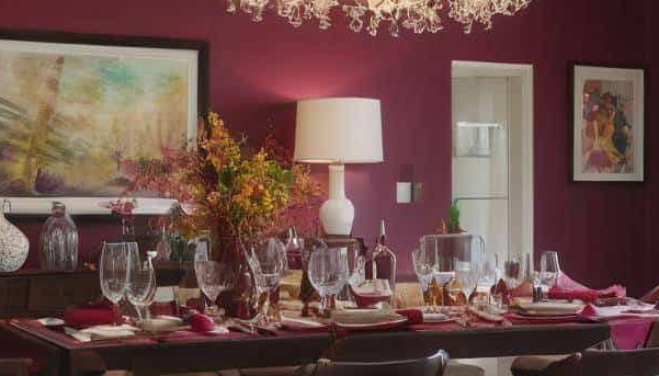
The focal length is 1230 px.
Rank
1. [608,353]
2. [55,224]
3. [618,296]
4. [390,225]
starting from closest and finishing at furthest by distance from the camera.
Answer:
[608,353] → [618,296] → [55,224] → [390,225]

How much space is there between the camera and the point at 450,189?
7.34 metres

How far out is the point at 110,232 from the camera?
6.46 m

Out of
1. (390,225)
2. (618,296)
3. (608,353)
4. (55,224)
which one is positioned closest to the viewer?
(608,353)

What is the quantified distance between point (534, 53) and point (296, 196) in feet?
6.74

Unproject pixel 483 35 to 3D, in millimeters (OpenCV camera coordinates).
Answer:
(937, -931, 7447)

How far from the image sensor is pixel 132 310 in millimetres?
4183

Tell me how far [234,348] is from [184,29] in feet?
11.1

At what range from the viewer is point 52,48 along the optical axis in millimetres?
6372

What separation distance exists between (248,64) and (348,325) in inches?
129

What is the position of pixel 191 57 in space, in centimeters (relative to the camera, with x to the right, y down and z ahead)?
(-73, -70, 666)

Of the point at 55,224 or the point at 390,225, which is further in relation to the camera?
the point at 390,225

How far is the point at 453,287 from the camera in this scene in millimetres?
4334

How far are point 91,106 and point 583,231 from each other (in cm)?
317

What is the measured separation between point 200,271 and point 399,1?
133cm

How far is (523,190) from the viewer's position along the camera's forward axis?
7605mm

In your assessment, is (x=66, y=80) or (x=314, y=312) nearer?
(x=314, y=312)

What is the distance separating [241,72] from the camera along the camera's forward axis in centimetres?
680

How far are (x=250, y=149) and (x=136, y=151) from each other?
64cm

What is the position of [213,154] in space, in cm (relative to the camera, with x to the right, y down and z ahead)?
(-38, -11, 413)

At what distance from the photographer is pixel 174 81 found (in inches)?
260

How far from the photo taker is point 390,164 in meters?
7.17

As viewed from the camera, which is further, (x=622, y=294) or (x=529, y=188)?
(x=529, y=188)
